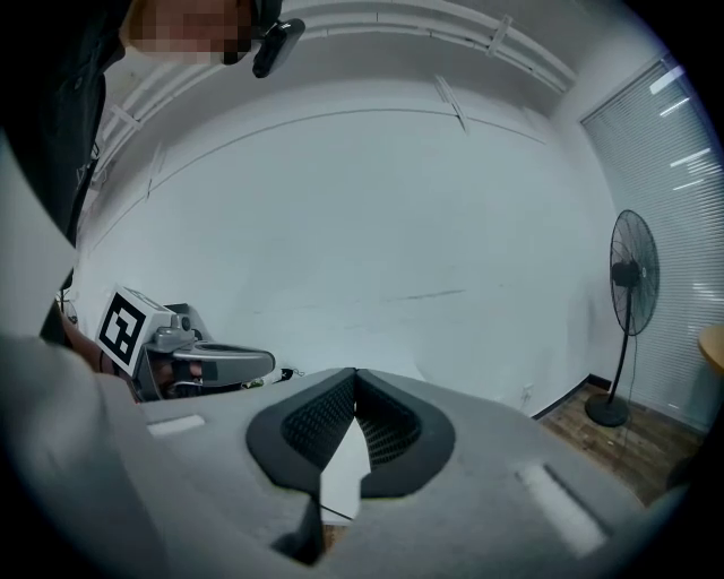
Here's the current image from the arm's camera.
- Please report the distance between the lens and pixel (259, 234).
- 0.75 meters, roughly.
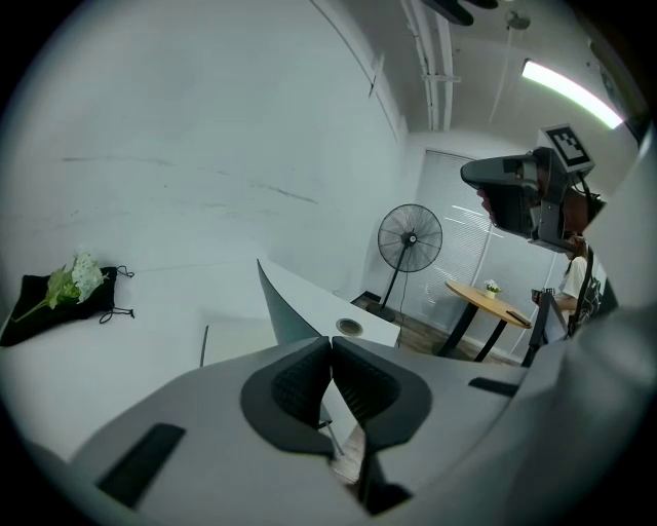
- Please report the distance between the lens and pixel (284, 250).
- 0.75 meters, roughly.
